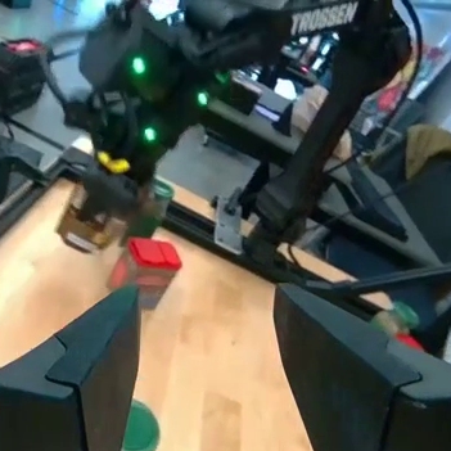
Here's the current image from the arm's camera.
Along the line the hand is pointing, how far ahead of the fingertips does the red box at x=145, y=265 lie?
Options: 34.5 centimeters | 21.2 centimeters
34.5 centimeters
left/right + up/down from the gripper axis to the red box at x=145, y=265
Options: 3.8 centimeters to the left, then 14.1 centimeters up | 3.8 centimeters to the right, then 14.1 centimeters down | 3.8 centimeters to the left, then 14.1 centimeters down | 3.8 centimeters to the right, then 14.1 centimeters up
3.8 centimeters to the left, then 14.1 centimeters down
